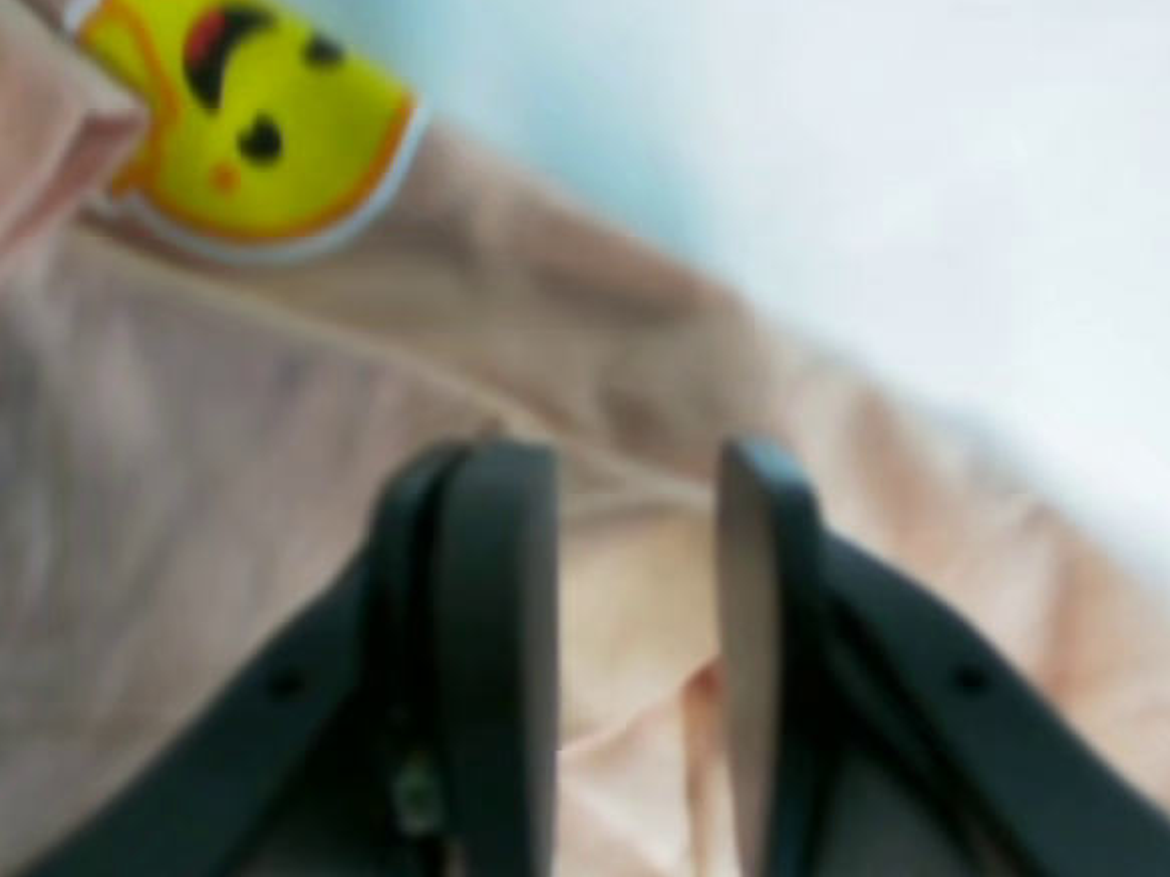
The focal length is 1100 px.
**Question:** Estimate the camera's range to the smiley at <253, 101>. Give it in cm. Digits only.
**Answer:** 22.0

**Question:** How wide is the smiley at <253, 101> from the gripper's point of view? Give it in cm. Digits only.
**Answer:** 6.8

